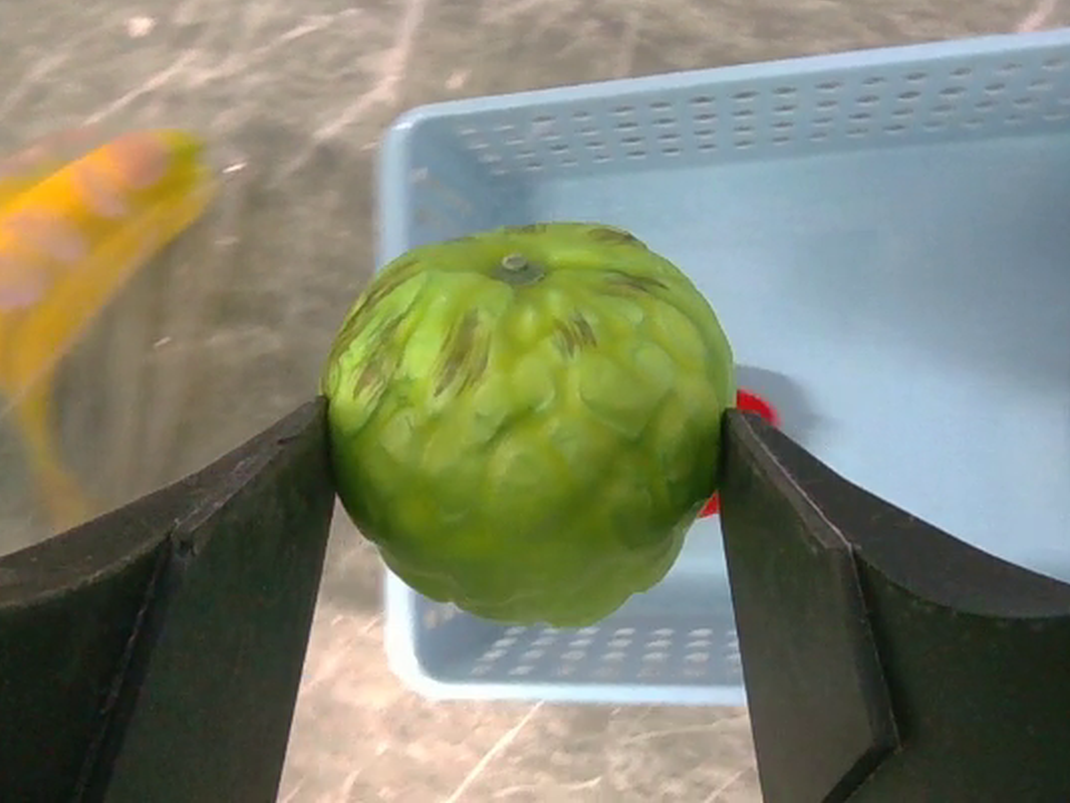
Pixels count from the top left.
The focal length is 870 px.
Tell me the distance between the camera and the lime-green fruit.
1: 36 mm 2: 20 mm 3: 125 mm 4: 67 mm

3

The lime-green fruit less wide than 40 mm?
1: No 2: Yes

1

what is distance of the light-blue basket to the camera
1: 360 mm 2: 662 mm

1

Judging from the image, how far is the lime-green fruit seen at <530, 380> from the light-blue basket seen at <944, 211>?
1: 512 mm 2: 164 mm 3: 290 mm

3

